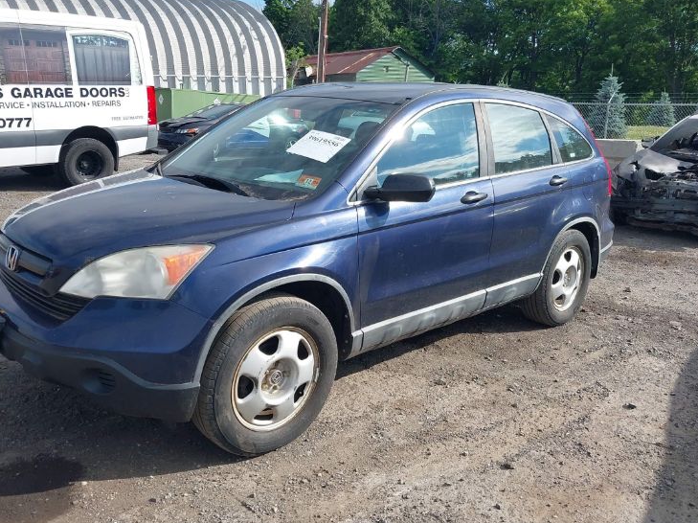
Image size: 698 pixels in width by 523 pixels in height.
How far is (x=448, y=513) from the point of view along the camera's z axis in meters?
3.06

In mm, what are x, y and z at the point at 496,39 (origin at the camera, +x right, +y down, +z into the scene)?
(13049, -19625, 61300)

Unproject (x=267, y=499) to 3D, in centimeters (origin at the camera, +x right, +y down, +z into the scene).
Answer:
(-36, 105, 308)

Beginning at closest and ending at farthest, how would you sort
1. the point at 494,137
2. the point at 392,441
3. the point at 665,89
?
the point at 392,441, the point at 494,137, the point at 665,89

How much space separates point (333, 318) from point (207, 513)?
3.92 ft

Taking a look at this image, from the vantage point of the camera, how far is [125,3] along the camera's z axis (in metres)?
27.6

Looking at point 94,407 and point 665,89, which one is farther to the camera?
point 665,89

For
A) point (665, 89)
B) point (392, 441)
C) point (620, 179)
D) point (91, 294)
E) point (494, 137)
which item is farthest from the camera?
point (665, 89)

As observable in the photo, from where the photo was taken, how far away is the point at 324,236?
136 inches

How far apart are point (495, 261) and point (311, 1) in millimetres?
67983

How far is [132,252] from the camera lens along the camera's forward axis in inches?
120

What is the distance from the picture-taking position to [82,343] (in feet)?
9.59

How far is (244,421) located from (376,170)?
58.7 inches

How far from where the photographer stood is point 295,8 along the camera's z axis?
220 ft

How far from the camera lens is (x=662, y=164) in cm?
933

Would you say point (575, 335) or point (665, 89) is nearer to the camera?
point (575, 335)

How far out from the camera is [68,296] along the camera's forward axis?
3.05 metres

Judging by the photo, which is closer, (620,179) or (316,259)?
(316,259)

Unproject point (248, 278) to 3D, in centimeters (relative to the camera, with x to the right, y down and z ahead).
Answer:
(-46, 8, 314)

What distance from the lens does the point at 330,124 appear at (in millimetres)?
4086

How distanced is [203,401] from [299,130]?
179 cm

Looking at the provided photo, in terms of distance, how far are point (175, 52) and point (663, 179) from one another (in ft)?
76.8

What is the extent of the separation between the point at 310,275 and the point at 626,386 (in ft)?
7.72
